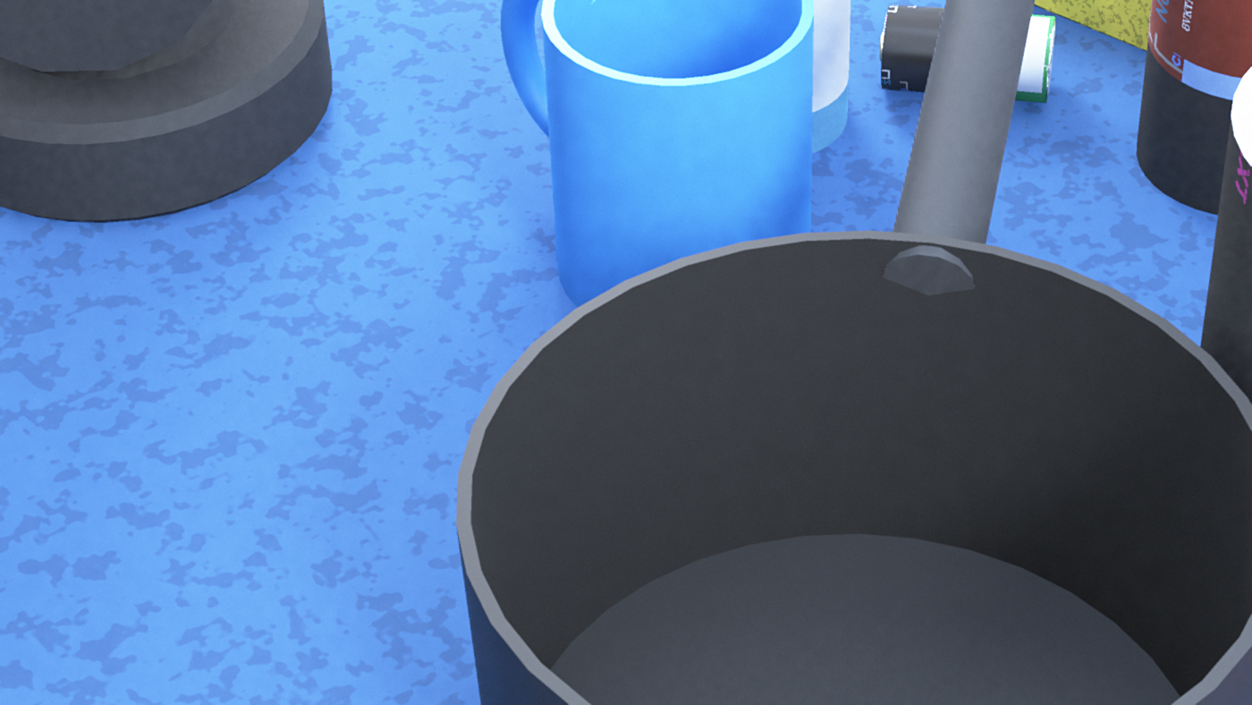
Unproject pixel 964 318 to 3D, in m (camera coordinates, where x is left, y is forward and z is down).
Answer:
(-0.078, 0.632, -0.008)

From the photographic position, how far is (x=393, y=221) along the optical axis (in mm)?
791

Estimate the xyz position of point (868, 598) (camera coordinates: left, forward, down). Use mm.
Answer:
(-59, 663, 60)

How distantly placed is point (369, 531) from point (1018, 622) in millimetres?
164

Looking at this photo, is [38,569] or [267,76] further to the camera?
[267,76]

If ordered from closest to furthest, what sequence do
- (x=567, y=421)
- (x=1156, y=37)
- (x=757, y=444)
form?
(x=567, y=421) < (x=757, y=444) < (x=1156, y=37)

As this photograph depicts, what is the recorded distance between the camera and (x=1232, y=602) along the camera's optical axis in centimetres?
59.2

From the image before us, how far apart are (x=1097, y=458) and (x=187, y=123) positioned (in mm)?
290

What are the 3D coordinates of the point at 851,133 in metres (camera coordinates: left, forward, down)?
(-0.068, 0.817, -0.065)

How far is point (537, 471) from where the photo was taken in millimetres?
612

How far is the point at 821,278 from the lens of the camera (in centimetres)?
63.1

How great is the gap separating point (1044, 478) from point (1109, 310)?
58mm

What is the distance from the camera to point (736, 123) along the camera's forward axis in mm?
702

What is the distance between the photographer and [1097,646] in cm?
64.8

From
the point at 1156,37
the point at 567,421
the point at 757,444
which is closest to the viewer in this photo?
the point at 567,421

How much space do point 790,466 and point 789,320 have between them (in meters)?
0.045

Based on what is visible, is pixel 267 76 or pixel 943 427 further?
pixel 267 76

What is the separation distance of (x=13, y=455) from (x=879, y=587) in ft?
0.758

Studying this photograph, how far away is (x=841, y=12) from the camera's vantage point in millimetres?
788

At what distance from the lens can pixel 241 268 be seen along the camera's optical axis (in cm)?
77.7

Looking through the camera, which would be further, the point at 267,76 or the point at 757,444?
the point at 267,76

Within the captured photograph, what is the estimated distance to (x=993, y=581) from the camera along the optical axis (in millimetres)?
666

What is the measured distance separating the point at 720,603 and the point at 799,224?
127mm
